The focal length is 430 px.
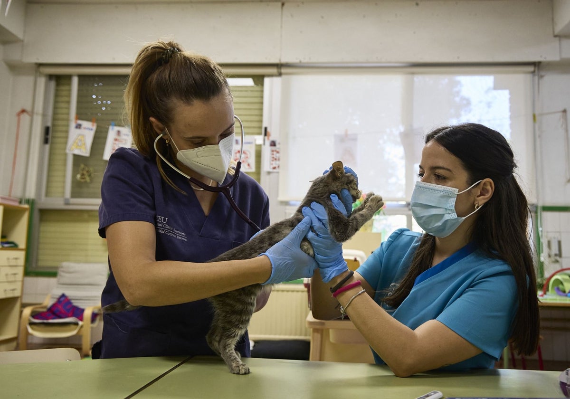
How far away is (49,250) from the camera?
5.39 metres

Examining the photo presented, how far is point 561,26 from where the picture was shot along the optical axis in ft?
15.4

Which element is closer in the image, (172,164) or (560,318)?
(172,164)

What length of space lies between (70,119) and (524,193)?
17.5 feet

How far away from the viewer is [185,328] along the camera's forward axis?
1.48 m

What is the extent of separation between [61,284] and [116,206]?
14.1 ft

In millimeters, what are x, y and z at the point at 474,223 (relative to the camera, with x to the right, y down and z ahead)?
(698, 87, 1593)

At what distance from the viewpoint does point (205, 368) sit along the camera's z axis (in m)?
1.31

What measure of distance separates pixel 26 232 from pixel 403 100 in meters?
4.61

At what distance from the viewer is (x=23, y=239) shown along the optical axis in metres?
4.92

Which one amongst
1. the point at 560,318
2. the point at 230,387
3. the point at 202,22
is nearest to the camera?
the point at 230,387

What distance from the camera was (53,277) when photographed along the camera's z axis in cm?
523

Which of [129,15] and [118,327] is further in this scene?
[129,15]

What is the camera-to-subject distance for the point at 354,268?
9.02ft

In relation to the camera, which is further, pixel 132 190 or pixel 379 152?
pixel 379 152

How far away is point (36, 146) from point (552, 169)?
618 cm

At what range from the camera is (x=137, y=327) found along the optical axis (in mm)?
1446

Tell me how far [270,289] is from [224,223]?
308 mm

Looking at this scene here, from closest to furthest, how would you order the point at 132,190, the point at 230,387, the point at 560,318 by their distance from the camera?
the point at 230,387
the point at 132,190
the point at 560,318

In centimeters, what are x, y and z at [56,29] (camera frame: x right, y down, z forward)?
(-286, -212, 540)

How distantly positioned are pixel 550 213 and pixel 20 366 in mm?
5111

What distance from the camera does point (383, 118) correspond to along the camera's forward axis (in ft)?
16.6

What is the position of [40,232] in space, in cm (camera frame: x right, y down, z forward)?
(-306, 41, 541)
